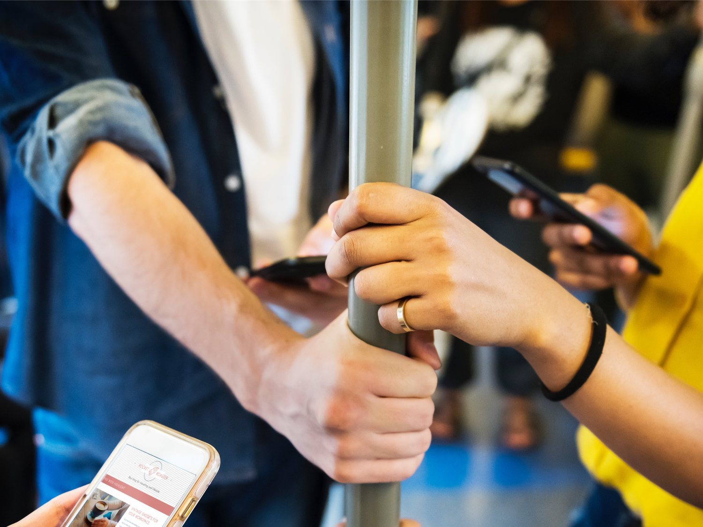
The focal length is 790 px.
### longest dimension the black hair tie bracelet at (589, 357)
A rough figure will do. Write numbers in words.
Sixty-one millimetres

